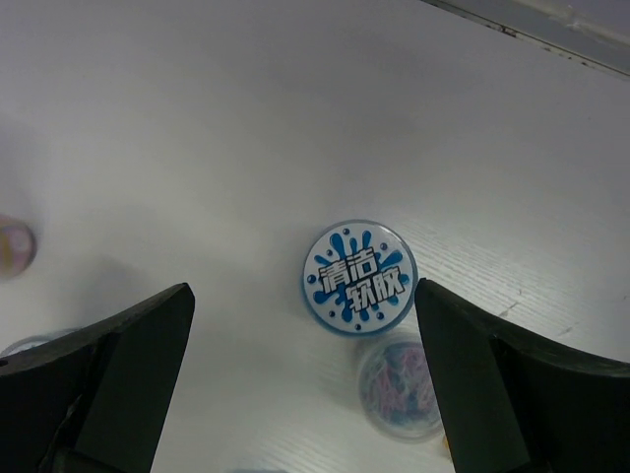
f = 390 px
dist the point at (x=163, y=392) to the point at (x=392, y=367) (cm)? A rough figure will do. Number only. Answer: 13
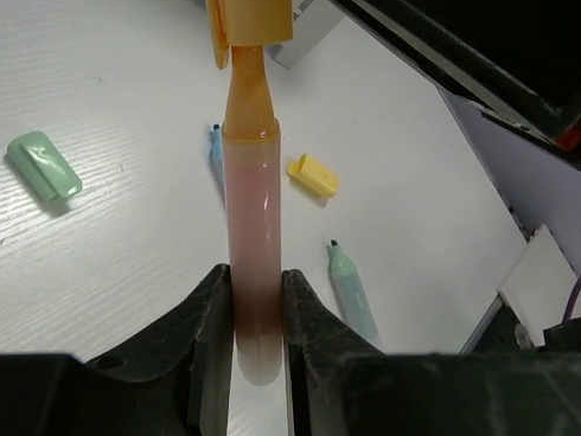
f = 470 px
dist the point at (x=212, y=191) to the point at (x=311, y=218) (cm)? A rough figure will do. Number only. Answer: 9
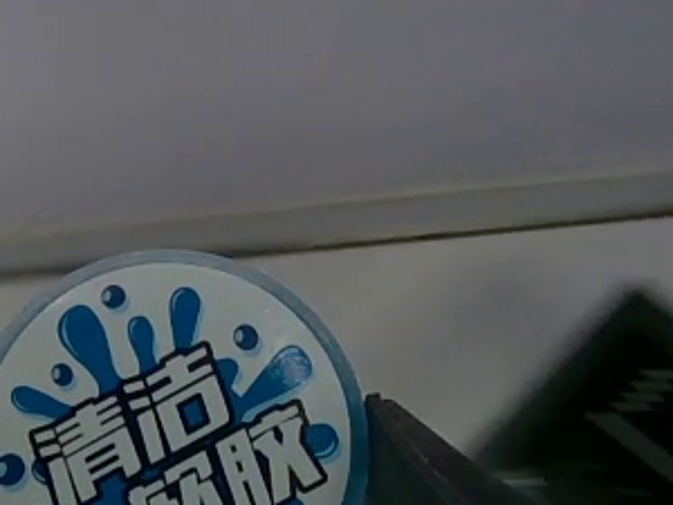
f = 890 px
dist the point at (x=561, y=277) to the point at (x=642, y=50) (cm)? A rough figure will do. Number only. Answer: 12
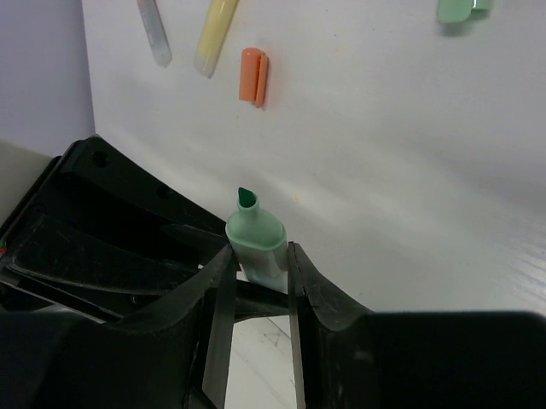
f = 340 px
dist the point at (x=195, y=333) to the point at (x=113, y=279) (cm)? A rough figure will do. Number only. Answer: 9
